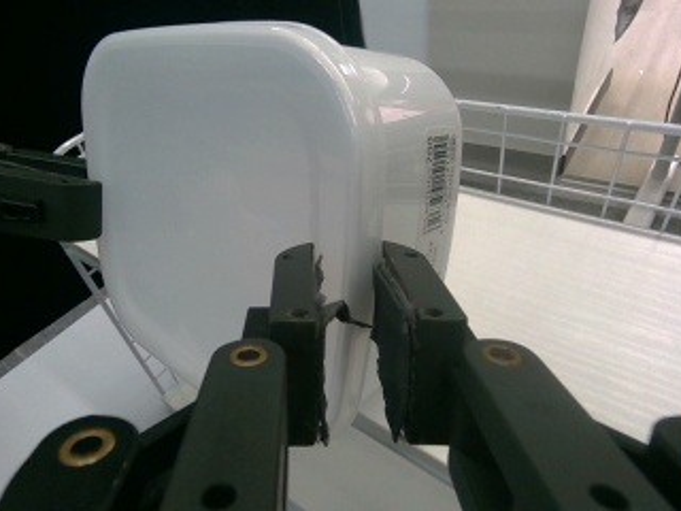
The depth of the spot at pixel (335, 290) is 11 centimeters.
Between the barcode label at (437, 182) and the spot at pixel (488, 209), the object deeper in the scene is the spot at pixel (488, 209).
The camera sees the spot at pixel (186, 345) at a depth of 18 centimeters.
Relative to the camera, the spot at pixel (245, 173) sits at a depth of 13 centimeters.
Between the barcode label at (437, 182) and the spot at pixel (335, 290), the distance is 5 centimeters.
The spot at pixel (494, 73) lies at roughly 161 centimeters from the camera.
